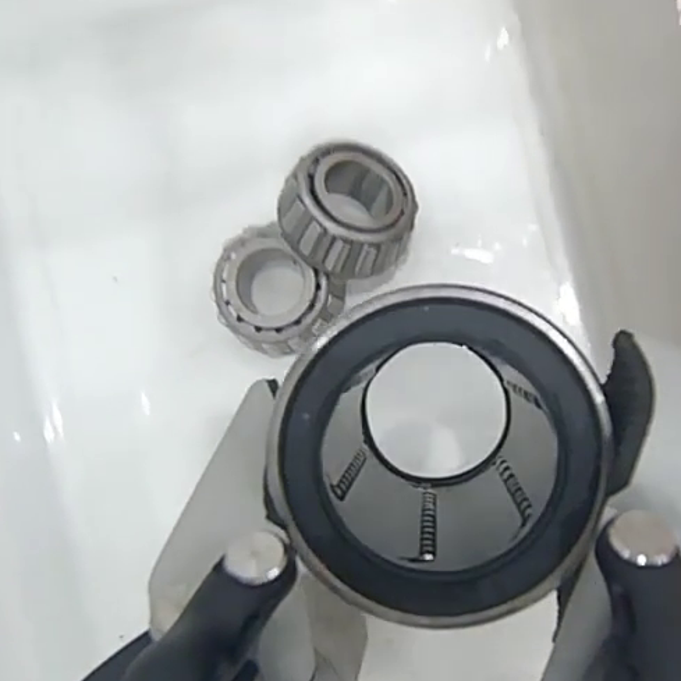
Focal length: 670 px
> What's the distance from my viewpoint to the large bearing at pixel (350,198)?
I'd say 0.182 metres.
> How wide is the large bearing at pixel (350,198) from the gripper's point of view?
I'd estimate 0.035 metres.
